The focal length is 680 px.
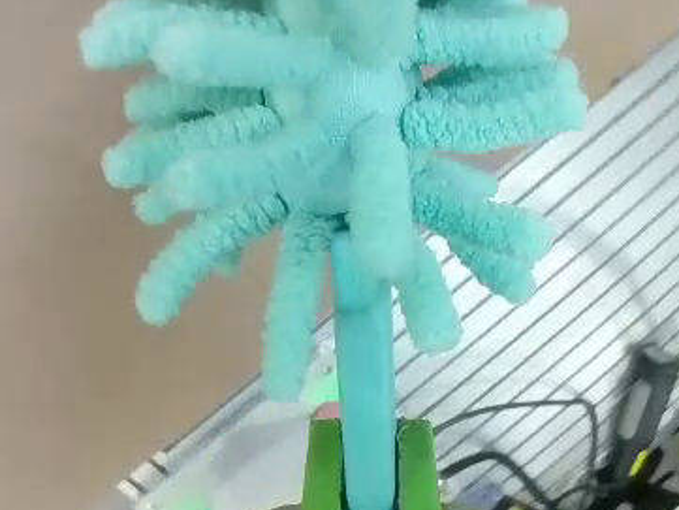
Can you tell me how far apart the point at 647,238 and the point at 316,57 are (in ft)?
2.115

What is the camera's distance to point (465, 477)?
2.228ft

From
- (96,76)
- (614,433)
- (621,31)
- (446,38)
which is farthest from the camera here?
(614,433)

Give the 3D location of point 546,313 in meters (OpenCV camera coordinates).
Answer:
(0.203, 0.056, 0.649)

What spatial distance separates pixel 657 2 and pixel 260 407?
462 mm

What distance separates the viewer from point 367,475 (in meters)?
0.120

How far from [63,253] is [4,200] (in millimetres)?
46

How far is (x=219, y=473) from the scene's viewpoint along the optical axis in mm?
586

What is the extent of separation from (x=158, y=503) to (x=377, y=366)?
21.77 inches

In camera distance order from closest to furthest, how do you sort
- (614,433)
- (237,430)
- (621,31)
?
(621,31), (237,430), (614,433)

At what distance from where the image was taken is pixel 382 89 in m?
0.099

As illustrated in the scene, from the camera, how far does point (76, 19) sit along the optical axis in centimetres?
33.0

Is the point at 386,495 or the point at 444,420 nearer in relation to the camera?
the point at 386,495

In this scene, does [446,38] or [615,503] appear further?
[615,503]

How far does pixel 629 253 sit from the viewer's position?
0.653m

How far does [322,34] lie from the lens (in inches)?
3.72

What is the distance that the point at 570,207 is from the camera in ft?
2.023

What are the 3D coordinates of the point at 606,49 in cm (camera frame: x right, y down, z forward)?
(17.5, -13.8, 41.5)

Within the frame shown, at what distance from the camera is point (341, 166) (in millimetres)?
102

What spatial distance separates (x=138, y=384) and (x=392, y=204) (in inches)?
13.83

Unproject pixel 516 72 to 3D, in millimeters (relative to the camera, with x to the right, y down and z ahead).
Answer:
(29, -30, 106)

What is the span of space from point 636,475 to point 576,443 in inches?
4.10

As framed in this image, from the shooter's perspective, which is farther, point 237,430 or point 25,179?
point 237,430
